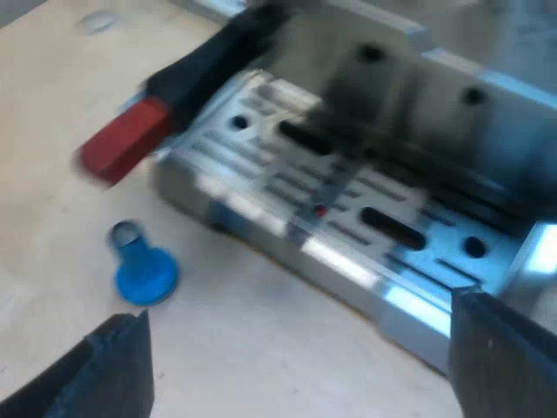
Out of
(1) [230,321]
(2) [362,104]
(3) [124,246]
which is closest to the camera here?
(3) [124,246]

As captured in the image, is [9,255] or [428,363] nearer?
[428,363]

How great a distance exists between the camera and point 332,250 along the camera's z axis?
38.6cm

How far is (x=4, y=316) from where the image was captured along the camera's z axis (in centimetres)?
42.5

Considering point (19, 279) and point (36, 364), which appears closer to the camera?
point (36, 364)

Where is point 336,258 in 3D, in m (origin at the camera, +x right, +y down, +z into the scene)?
(0.036, 0.028, 0.384)

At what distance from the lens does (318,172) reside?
422 millimetres

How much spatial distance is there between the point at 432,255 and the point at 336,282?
72mm

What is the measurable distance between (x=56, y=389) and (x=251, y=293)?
35.3 cm

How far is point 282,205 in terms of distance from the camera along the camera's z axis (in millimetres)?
408

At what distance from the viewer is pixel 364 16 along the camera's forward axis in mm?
266

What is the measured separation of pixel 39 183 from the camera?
0.502m

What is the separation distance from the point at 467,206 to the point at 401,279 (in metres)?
0.082

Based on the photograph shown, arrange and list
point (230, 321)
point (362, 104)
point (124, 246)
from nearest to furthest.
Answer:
point (124, 246) < point (230, 321) < point (362, 104)

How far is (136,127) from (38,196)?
27.9 centimetres

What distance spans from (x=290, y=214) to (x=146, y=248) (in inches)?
4.35

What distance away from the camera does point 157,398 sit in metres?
0.382

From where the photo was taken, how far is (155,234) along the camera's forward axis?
0.463 m

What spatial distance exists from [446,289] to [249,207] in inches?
6.19

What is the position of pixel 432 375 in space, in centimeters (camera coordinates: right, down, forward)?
(10.5, 11.2, 38.3)

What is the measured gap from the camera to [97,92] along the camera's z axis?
571mm

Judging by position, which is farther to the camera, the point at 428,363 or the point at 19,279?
the point at 19,279

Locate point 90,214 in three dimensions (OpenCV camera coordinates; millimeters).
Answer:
(-175, -4, 479)
